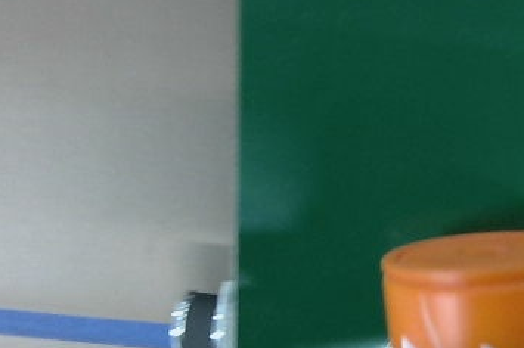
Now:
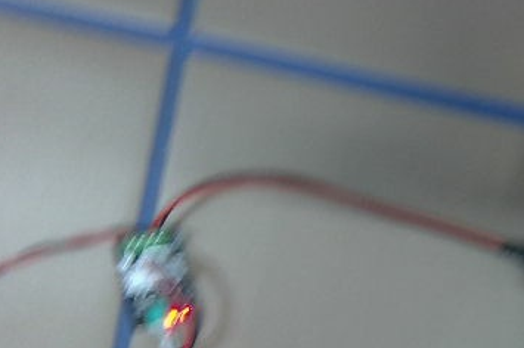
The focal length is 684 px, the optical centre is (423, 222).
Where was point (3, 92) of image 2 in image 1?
out of view
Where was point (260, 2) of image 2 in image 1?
out of view
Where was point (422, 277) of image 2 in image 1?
out of view
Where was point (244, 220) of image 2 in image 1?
out of view
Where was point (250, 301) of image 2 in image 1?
out of view
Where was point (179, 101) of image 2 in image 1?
out of view
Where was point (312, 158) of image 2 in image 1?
out of view
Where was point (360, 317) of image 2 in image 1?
out of view
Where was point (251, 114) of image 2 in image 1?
out of view
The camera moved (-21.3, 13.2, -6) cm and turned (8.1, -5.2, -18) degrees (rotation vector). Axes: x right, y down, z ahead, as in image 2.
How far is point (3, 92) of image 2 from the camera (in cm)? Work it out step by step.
In image 1: out of view, so can't triangulate
Depth ≈ 37.4 cm
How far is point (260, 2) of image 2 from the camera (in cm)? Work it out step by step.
In image 1: out of view, so can't triangulate
Depth ≈ 34.8 cm
